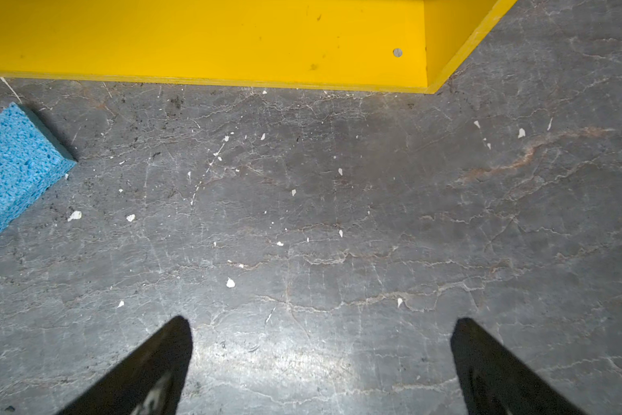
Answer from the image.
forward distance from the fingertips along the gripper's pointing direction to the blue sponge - 6.3in.
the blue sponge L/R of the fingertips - Left.
